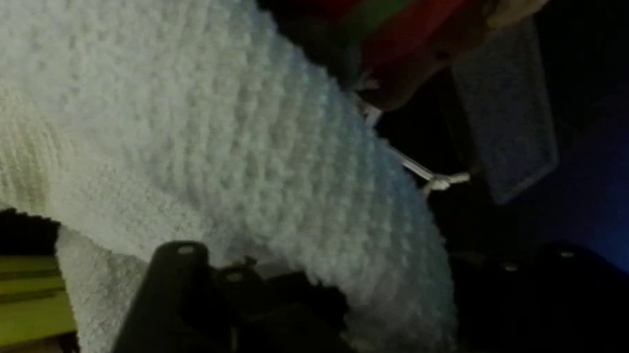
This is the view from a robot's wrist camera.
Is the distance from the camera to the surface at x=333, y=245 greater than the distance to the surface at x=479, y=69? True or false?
False.
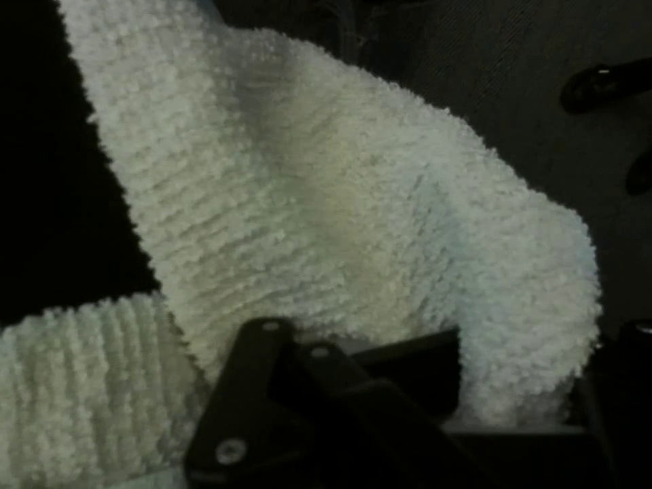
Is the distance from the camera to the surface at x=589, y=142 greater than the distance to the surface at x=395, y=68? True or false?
True.
